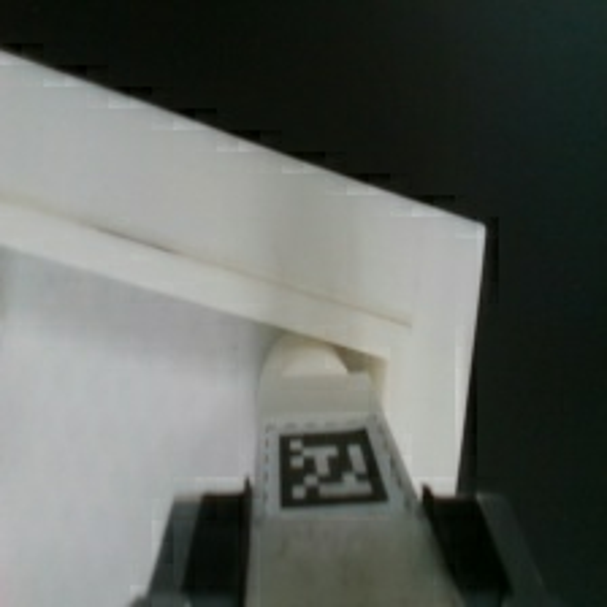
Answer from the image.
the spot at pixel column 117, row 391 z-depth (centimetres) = 14.5
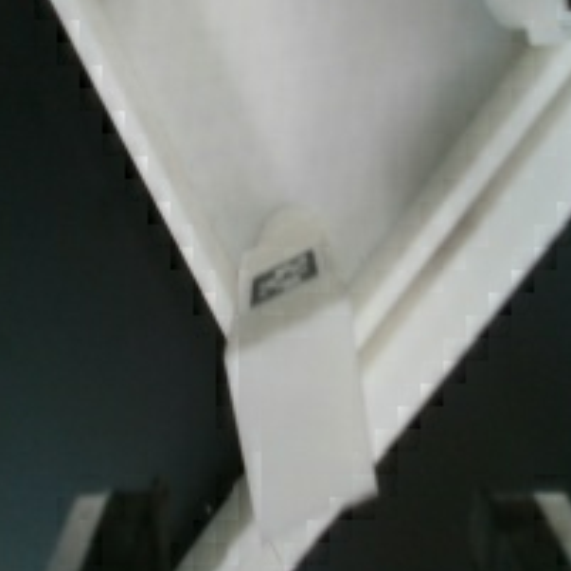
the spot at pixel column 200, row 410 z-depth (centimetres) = 20.8
